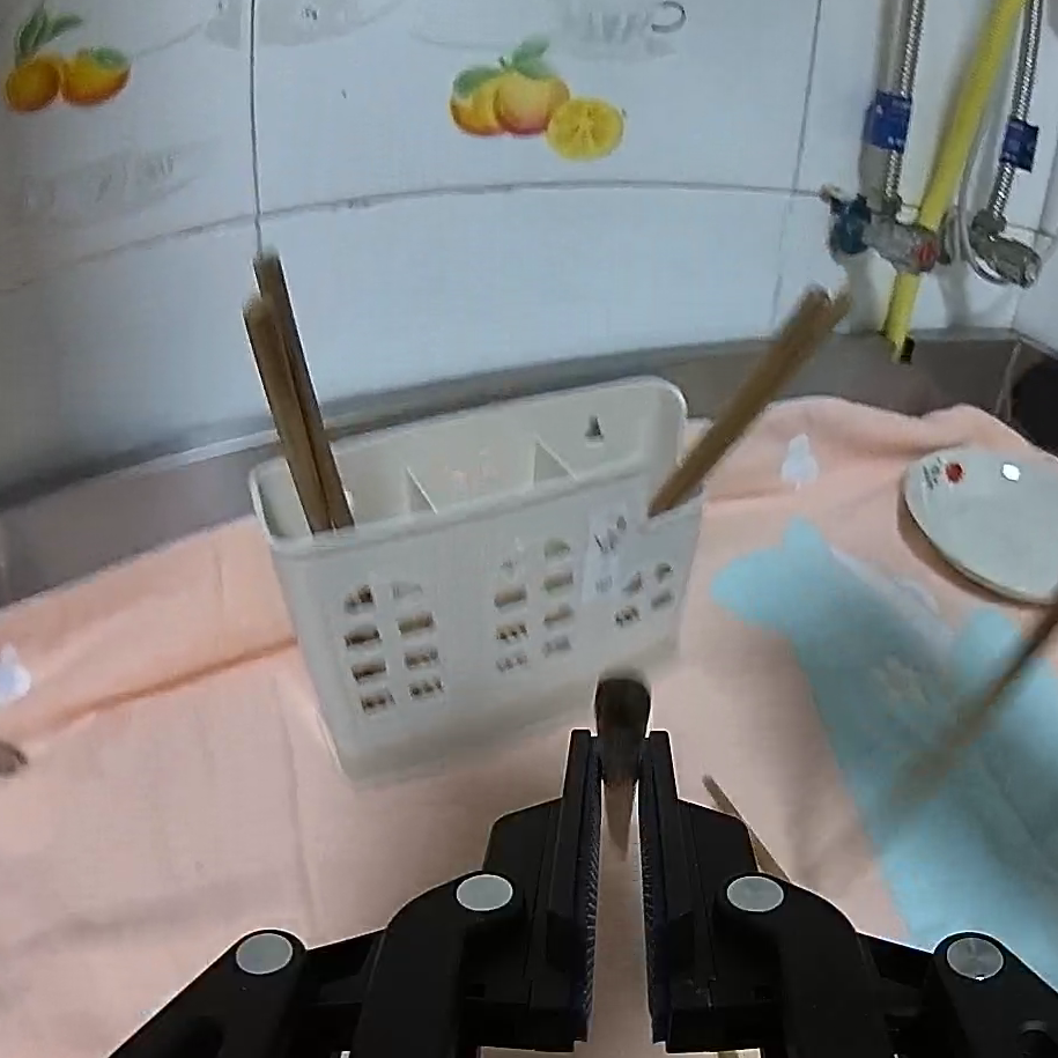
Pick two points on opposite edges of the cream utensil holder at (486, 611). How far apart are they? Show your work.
Physical size ≈ 14.9 cm
Edges: (456, 413), (547, 718)
Size in pixels = sqrt((547 - 456)^2 + (718 - 413)^2) = 318 px
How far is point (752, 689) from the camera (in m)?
0.378
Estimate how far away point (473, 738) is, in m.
0.326
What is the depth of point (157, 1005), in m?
0.202
